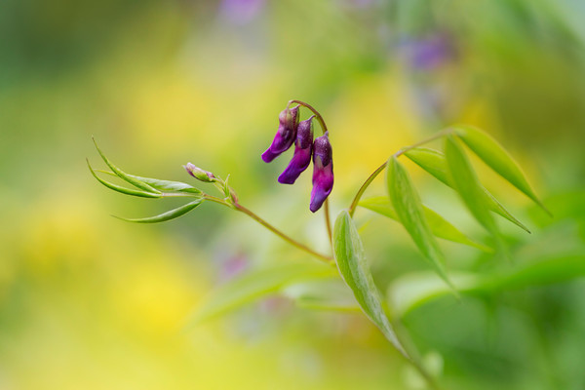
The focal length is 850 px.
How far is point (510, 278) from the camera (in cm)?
23.4
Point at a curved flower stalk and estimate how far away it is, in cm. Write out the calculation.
Location: (305, 155)
Edges: (289, 102), (331, 236)
Span in pixels = sqrt((331 - 289)^2 + (236 - 102)^2) = 140 px
Physical span ≈ 3.1 cm
Depth = focal length * physical span / span in pixels = 850 * 3.1 / 140 = 18.8 cm
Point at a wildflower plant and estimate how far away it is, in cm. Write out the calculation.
Location: (345, 225)
Edges: (131, 221), (544, 210)
Span in pixels = sqrt((544 - 131)^2 + (221 - 210)^2) = 413 px
Physical span ≈ 8.5 cm
Depth = focal length * physical span / span in pixels = 850 * 8.5 / 413 = 17.5 cm
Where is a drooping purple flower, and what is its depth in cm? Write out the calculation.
Location: (322, 172)
Edges: (317, 210), (326, 133)
Span in pixels = sqrt((326 - 317)^2 + (210 - 133)^2) = 78 px
Physical span ≈ 1.7 cm
Depth = focal length * physical span / span in pixels = 850 * 1.7 / 78 = 18.5 cm
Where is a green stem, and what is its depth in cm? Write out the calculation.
Location: (384, 166)
Edges: (348, 210), (448, 128)
Span in pixels = sqrt((448 - 348)^2 + (210 - 128)^2) = 129 px
Physical span ≈ 2.8 cm
Depth = focal length * physical span / span in pixels = 850 * 2.8 / 129 = 18.4 cm
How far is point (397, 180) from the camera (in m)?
0.17
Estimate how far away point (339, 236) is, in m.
0.17
